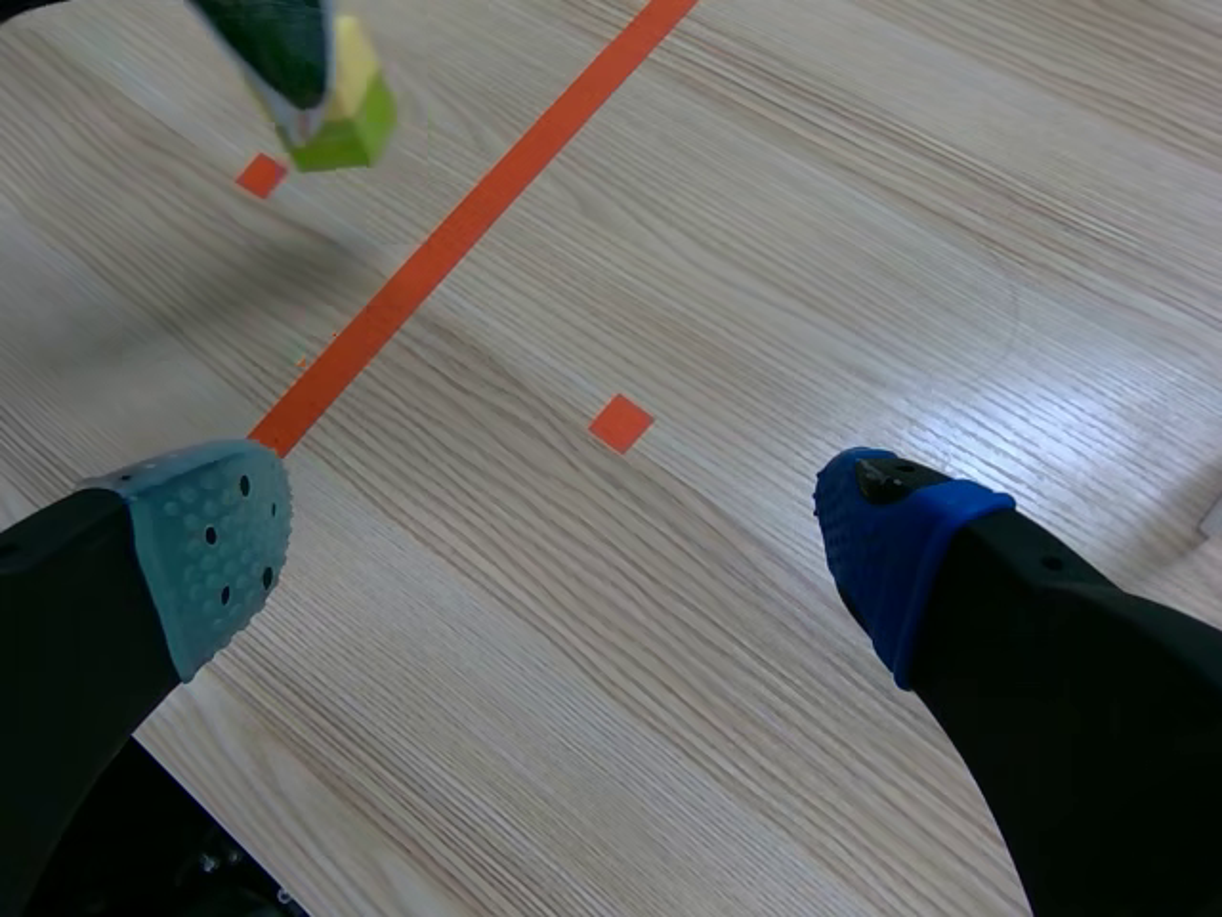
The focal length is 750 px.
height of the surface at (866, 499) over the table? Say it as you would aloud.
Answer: nineteen centimetres
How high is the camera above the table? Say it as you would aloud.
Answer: twenty-nine centimetres
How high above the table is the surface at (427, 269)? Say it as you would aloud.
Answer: zero centimetres
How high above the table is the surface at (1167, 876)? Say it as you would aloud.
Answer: twenty-two centimetres
